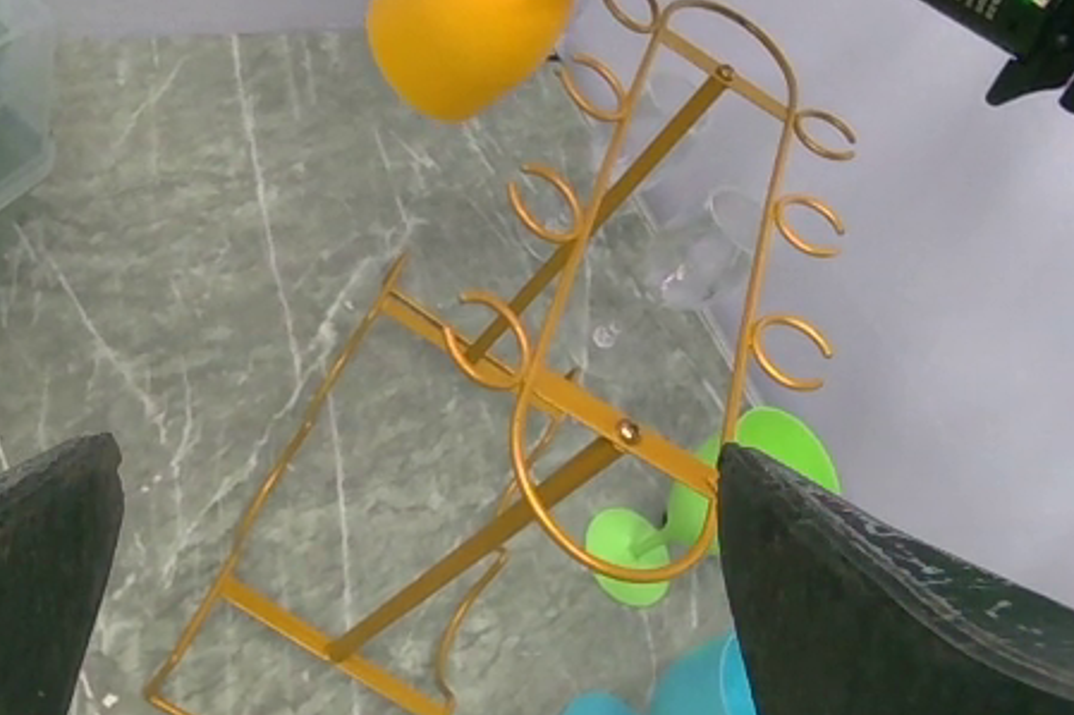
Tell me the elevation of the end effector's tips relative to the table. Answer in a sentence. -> The drop is 45.8 centimetres.
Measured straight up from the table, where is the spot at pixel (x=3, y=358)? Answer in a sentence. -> It's 0.0 centimetres up.
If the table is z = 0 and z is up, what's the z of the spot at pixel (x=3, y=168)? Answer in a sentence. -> Its height is 11.2 centimetres.
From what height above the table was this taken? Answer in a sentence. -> It's 58.0 centimetres up.
